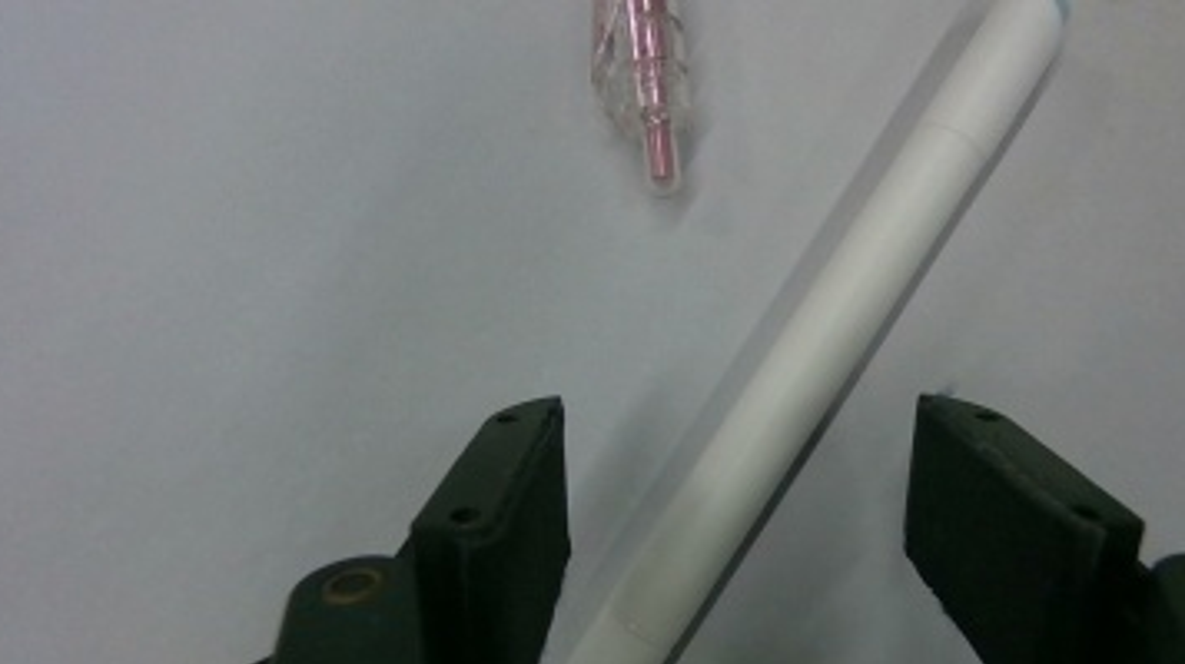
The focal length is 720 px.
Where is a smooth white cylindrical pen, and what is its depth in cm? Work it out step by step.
Location: (708, 519)
Endpoints: (760, 365), (827, 408)
Size in pixels = √((827 - 760)² + (408 - 365)²) = 80 px
Physical size ≈ 1.3 cm
Depth = focal length × physical size / size in pixels = 720 × 1.3 / 80 = 11.7 cm
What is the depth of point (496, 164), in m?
0.129
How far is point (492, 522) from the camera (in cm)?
6.8
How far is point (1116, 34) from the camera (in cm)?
12.0
